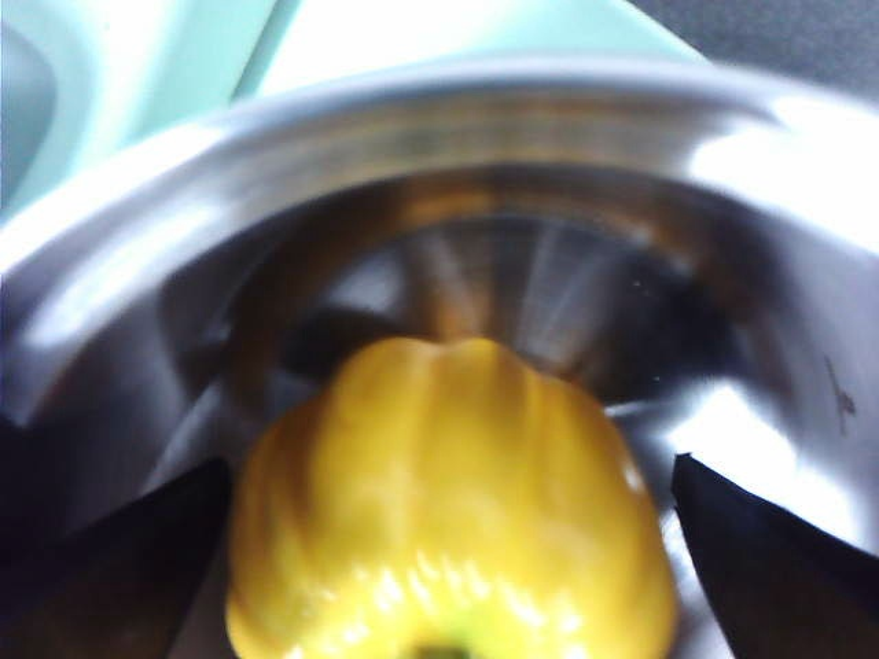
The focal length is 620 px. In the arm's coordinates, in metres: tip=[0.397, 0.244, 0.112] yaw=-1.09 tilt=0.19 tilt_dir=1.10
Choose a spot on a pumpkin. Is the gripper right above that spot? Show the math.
Pumpkin: at (453, 508)
Going straight down, the gripper lands at: (455, 476)
Offset right in the image ≈ 0.002 m
Offset up in the image ≈ 0.008 m (measured parallel to the ground, though from here the point appears below the landing spot)
Image right, in the arm's axes = (cos(yaw), sin(yaw)) = (cos(-1.09), sin(-1.09)) = (0.462, -0.887)
Image up, in the arm's axes = (-sin(yaw), cos(yaw)) = (0.887, 0.462)
Move = offset right × image right + offset up × image up = 0.002 × (0.462, -0.887) + 0.008 × (0.887, 0.462) = (0.008, 0.002) m
New position = tip + move = (0.397, 0.244) + (0.008, 0.002) = (0.405, 0.246) m
Length of the move = √(0.008² + 0.002²) = 0.008 m
Lined up (within 0.02 m)? 0.008 < 0.02, so yes
